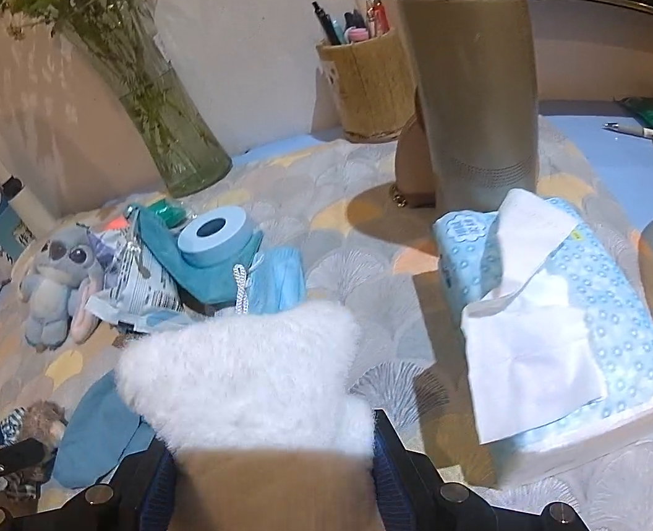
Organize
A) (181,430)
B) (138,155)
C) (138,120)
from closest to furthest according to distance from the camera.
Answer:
(181,430) < (138,120) < (138,155)

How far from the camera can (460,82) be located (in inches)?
6.59

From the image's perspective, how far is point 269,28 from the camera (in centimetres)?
40.1

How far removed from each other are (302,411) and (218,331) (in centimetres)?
3.3

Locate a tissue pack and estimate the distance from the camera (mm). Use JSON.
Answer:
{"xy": [563, 316], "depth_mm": 132}

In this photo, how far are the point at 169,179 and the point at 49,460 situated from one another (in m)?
0.366

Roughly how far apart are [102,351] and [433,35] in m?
0.338

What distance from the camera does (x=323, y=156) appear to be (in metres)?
0.407

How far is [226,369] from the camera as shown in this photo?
98 millimetres

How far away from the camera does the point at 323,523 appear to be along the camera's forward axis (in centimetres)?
9.3

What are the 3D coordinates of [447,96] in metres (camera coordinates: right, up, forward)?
(0.065, 0.089, 0.179)

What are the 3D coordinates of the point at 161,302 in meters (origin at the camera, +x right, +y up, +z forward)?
(-0.115, -0.024, 0.249)

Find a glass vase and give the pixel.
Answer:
[175,130]

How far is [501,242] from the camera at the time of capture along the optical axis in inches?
5.84

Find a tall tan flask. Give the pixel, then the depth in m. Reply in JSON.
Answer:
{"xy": [470, 69], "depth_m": 0.159}

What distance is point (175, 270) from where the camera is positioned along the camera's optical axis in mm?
268

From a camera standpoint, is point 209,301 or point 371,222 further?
point 371,222

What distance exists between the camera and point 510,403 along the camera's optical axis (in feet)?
0.389

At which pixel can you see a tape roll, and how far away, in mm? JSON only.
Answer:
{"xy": [215, 239], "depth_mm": 314}

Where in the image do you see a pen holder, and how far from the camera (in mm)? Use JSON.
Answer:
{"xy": [365, 81], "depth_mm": 362}

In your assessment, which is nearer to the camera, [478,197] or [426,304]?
[478,197]

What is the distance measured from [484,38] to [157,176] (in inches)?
20.84
